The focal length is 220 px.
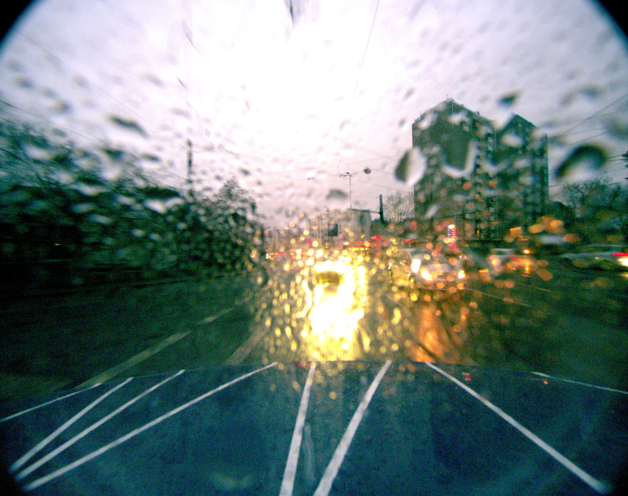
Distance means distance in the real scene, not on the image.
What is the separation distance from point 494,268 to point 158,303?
1982cm

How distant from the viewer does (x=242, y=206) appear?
20.6 meters

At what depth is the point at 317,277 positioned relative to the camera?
13.4 metres

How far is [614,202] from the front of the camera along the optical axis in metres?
63.6

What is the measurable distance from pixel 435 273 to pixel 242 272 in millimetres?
15543

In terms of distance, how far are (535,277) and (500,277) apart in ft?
5.69

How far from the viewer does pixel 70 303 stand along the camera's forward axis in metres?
8.31

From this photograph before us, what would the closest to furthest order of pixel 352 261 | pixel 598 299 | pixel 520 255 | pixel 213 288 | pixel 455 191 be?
pixel 598 299 < pixel 213 288 < pixel 520 255 < pixel 352 261 < pixel 455 191

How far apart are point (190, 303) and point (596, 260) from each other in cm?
2311

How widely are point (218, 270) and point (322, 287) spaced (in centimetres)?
997

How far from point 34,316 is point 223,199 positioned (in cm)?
1497

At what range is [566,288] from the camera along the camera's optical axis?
881 centimetres

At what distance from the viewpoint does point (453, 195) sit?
6114cm

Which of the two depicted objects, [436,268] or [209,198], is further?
[209,198]

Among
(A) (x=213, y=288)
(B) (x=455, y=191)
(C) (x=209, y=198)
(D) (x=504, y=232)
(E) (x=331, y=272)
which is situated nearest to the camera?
(A) (x=213, y=288)

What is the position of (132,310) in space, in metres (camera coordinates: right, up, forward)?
(-5.81, -1.89, 7.01)

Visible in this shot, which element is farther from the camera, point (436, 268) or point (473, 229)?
point (473, 229)

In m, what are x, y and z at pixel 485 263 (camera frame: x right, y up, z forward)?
(12.54, -0.99, 16.24)

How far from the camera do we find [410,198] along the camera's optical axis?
49203 millimetres

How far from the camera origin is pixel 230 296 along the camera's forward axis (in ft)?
28.5

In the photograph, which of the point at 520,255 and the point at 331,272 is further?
the point at 520,255

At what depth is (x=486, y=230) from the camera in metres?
68.7

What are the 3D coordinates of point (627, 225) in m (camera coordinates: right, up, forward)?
(54.85, 4.36, 38.68)
